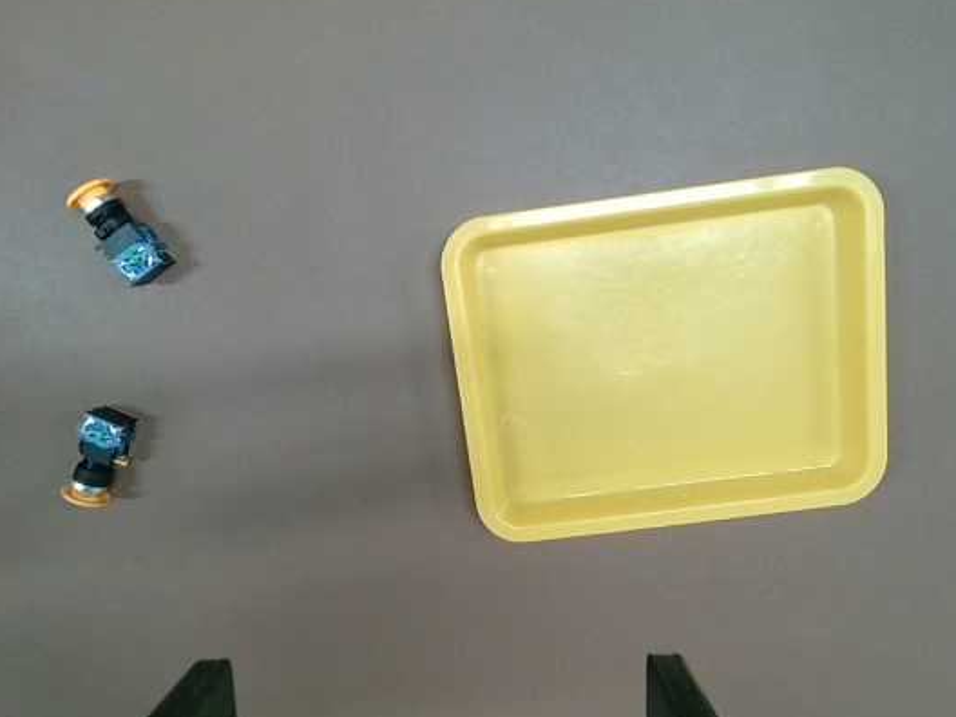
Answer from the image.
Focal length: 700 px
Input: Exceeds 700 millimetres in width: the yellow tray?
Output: No
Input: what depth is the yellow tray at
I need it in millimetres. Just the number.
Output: 569
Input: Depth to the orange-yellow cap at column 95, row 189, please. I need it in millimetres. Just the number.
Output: 531
